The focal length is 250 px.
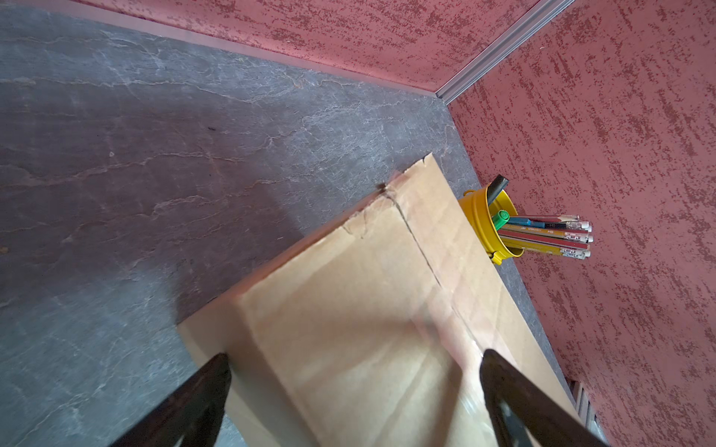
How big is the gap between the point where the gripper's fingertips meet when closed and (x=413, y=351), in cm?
2.9

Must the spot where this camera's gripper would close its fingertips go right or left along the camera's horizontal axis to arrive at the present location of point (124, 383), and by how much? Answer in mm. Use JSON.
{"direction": "left", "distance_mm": 146}

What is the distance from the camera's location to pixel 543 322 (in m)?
0.618

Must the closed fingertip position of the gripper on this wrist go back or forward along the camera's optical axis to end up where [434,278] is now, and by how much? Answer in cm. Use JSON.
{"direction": "forward", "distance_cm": 3.8}

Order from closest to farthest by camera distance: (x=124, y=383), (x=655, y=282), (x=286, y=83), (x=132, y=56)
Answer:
(x=124, y=383)
(x=132, y=56)
(x=286, y=83)
(x=655, y=282)

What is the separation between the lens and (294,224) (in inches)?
10.58

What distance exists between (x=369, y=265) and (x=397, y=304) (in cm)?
2.1

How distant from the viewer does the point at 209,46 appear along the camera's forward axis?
27.7 cm

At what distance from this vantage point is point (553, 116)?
1.740ft

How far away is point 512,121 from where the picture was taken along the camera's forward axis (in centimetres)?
58.4

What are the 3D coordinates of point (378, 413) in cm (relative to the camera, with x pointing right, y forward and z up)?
(0.8, 9.0, -6.4)

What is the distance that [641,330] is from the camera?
0.497 m

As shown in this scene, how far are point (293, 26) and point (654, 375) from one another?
2.844 feet

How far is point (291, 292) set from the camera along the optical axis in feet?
0.282

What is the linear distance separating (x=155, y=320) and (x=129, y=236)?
0.060 m

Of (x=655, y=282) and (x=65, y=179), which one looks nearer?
(x=65, y=179)

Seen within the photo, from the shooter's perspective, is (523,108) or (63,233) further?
(523,108)

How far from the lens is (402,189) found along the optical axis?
14.1 cm

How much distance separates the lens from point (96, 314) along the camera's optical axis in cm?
16.2

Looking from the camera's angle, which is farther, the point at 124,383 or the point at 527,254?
the point at 527,254

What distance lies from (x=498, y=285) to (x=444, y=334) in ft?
0.259

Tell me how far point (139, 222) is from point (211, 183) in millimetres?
61

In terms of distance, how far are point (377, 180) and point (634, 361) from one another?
0.642 m

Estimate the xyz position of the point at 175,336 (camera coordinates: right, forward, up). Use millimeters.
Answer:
(-130, 182, -78)

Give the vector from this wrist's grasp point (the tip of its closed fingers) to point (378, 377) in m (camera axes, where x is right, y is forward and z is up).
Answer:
(0.010, 0.000, -0.004)

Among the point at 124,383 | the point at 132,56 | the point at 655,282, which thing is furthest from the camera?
the point at 655,282

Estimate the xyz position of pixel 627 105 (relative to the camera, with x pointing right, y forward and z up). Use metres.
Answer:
(0.492, 0.455, 0.197)
